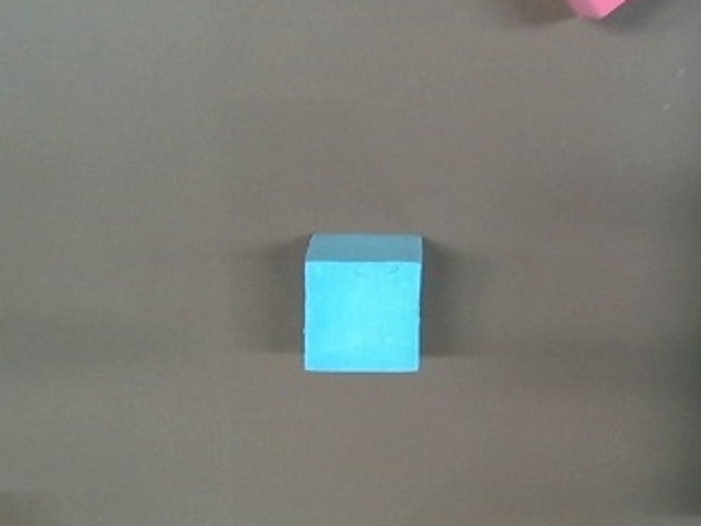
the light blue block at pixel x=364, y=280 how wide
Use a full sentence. From the image, the width of the light blue block at pixel x=364, y=280 is estimated at 5.7 centimetres.
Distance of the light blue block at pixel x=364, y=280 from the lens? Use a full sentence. Seen from the camera, the light blue block at pixel x=364, y=280 lies at a depth of 42.4 centimetres.
